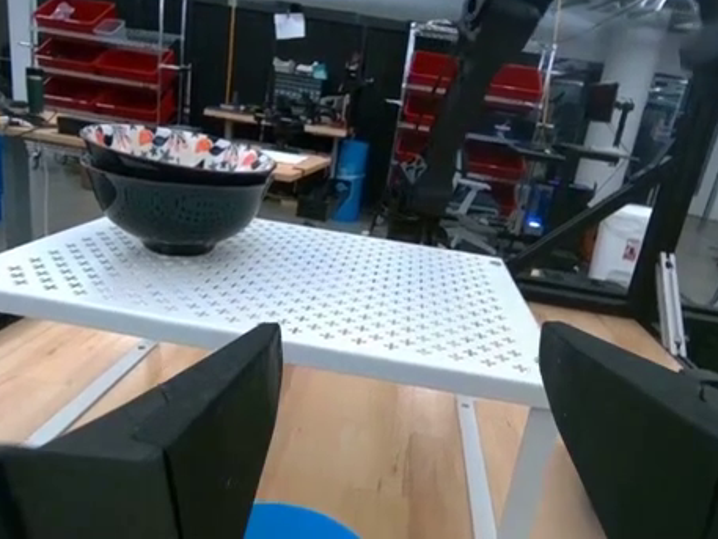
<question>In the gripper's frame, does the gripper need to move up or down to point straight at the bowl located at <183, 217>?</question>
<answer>down</answer>
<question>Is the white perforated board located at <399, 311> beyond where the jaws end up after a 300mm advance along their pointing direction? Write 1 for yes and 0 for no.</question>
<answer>0</answer>
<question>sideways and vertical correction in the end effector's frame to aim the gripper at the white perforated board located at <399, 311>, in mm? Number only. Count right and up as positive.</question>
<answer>[6, -72]</answer>
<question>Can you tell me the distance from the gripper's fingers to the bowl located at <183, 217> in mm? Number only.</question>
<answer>230</answer>
